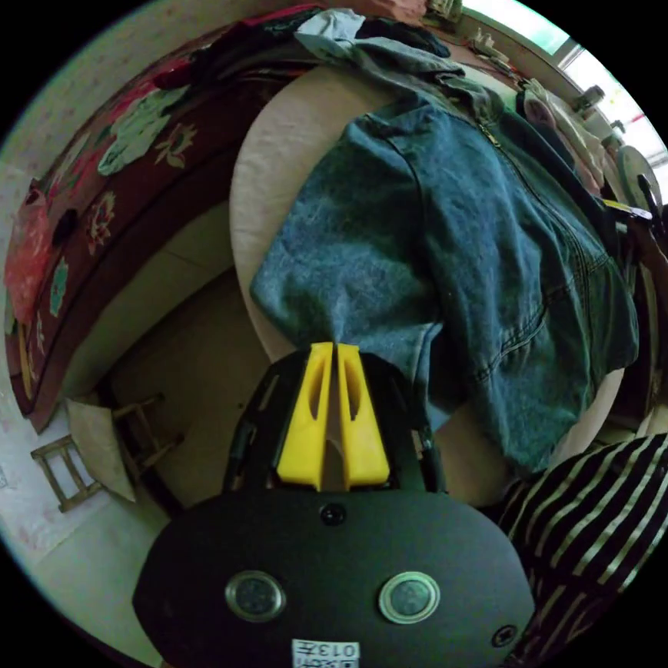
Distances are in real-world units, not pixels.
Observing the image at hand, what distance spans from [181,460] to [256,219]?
4.396 feet

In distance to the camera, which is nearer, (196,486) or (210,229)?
(210,229)

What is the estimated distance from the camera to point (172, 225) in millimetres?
384

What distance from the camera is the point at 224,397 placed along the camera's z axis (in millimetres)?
928

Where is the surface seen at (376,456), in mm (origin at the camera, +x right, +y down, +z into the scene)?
(14, 40, 63)

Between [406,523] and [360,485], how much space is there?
0.068 feet

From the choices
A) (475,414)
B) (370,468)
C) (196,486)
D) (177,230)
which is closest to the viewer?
(370,468)

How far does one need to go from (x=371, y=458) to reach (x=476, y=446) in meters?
0.24

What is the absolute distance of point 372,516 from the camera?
0.136ft

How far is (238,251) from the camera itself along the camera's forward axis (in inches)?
8.72

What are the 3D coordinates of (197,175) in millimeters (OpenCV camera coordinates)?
(-268, -319, 312)

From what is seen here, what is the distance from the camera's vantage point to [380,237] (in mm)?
194

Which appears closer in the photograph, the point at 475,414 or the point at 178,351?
the point at 475,414

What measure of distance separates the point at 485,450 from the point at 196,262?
2.770 feet

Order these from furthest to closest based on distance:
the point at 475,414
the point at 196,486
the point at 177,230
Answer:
the point at 196,486 → the point at 177,230 → the point at 475,414

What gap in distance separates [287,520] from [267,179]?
0.31 m

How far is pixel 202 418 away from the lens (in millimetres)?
926

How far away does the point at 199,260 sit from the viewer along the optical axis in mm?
609

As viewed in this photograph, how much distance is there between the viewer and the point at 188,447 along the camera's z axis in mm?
919

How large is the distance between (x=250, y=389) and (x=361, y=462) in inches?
38.19

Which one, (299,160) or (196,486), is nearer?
(299,160)

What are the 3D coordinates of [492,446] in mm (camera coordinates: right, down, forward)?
(201, 138, 204)

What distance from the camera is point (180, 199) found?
1.096ft
